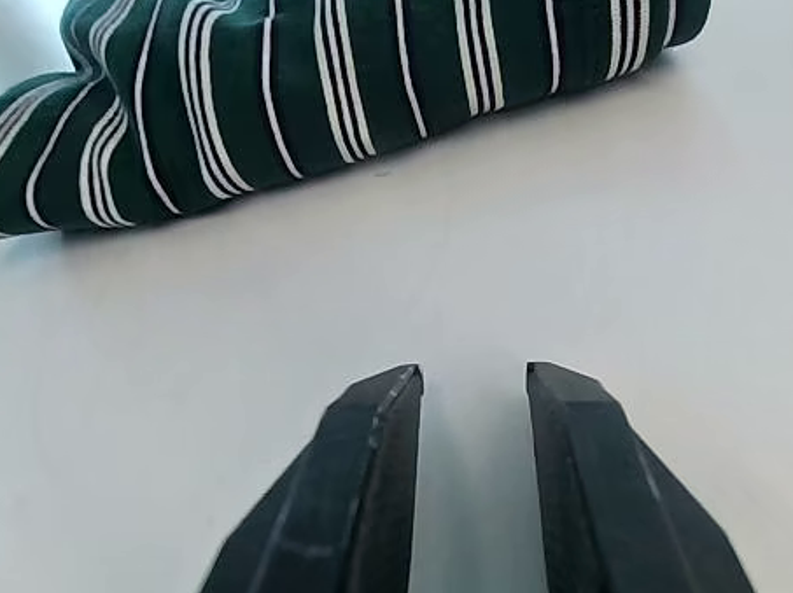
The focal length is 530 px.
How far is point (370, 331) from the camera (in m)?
0.137
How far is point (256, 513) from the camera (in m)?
0.062
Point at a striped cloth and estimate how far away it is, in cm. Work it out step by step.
Location: (326, 48)
Edge pixels: (14, 87), (705, 15)
Size in the image = √((705 − 14)² + (87 − 15)²) = 695 px
Real size ≈ 21.9 cm
Depth = focal length × real size ÷ size in the image = 530 × 21.9 ÷ 695 = 16.7 cm
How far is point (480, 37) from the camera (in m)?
0.153
